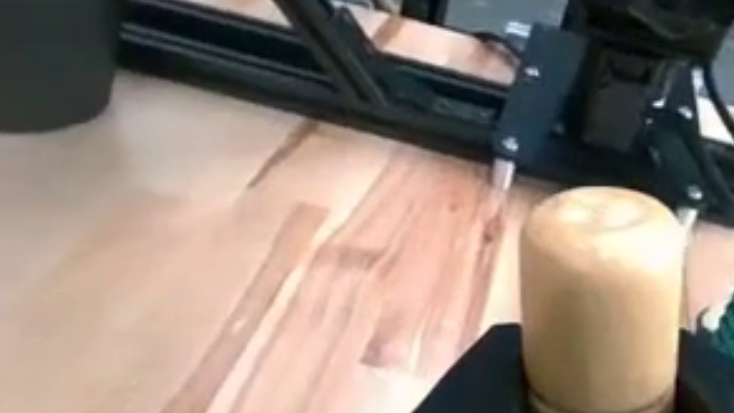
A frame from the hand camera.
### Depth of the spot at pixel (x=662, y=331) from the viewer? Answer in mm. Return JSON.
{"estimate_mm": 79}

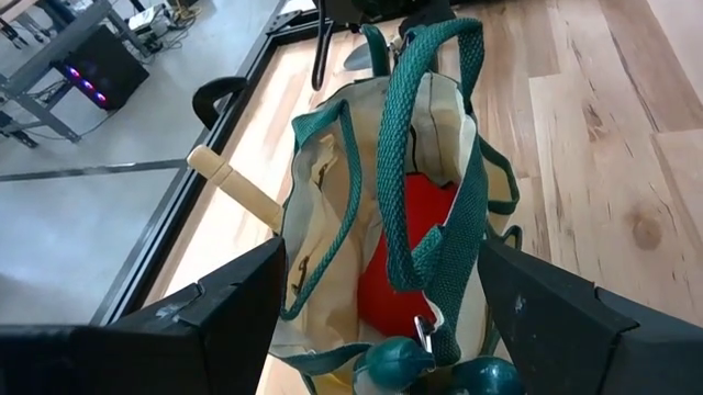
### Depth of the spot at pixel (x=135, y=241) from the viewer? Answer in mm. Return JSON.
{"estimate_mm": 1903}

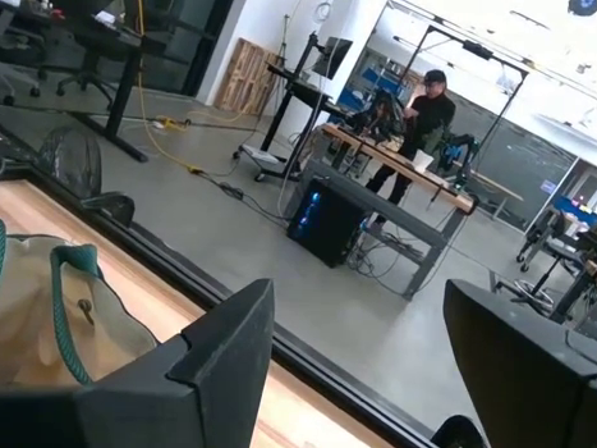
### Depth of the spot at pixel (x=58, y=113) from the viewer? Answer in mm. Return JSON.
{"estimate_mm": 3222}

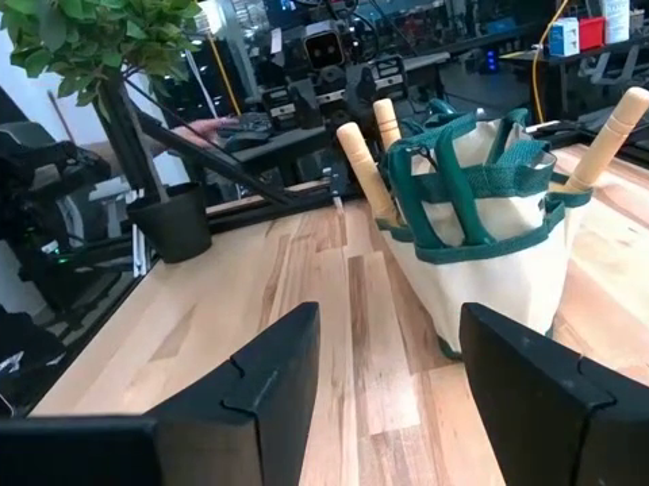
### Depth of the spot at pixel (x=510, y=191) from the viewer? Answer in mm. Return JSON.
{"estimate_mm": 256}

